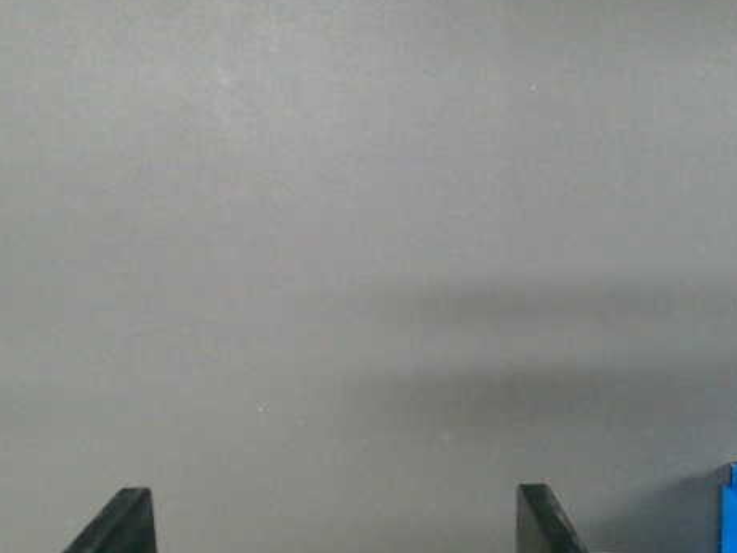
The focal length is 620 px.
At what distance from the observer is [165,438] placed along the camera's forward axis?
1.733 ft

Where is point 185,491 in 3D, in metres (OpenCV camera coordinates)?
(-0.160, 0.187, 0.537)

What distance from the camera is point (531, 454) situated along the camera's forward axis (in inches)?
20.53

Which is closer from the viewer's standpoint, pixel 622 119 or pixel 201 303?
pixel 622 119

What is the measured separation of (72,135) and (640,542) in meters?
0.582

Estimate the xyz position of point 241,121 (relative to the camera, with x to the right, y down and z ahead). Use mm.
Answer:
(-97, -119, 479)

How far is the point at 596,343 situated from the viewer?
50.3 centimetres

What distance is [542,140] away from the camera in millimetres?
476

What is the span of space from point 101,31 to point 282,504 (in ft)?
1.336

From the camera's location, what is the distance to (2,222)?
49.8 cm

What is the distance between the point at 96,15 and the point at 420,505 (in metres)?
0.470

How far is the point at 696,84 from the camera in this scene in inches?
18.31

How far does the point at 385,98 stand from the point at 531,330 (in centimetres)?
21.7

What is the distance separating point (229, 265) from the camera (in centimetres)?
50.3

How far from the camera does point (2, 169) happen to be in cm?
49.0

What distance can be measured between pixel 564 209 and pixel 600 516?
27.0 centimetres

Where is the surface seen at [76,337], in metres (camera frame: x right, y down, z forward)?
(-0.242, 0.051, 0.514)

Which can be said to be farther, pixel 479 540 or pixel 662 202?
pixel 479 540

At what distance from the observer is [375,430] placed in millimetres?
522

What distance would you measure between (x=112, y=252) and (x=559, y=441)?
40.0 cm

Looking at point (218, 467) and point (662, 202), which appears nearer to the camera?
point (662, 202)
